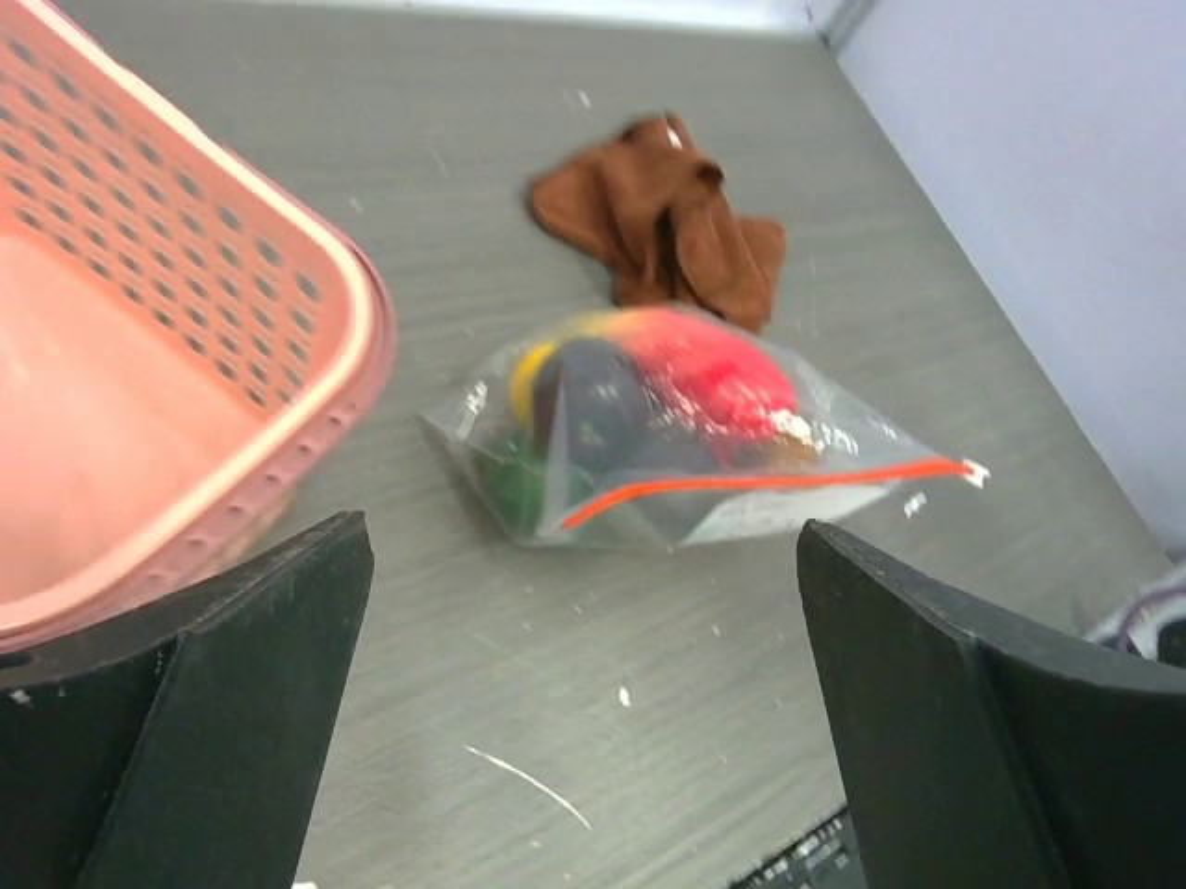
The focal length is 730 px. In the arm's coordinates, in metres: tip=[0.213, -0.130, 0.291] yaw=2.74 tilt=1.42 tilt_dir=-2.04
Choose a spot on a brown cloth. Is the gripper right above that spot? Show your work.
Brown cloth: at (640, 202)
Spot straight below the gripper: (390, 729)
Error right in the picture ≈ 0.122 m
Error up in the picture ≈ 0.366 m
Picture right, in the arm's axes = (cos(yaw), sin(yaw)) = (cos(2.74), sin(2.74)) = (-0.920, 0.391)
Picture up, in the arm's axes = (-sin(yaw), cos(yaw)) = (-0.391, -0.920)
Move = error right × picture right + error up × picture up = 0.122 × (-0.920, 0.391) + 0.366 × (-0.391, -0.920) = (-0.255, -0.289) m
Target = tip + move = (0.213, -0.130) + (-0.255, -0.289) = (-0.042, -0.419) m
Distance to move = √((-0.255)² + (-0.289)²) = 0.385 m
Lined up (within 0.02 m)? 0.385 ≥ 0.02, so no
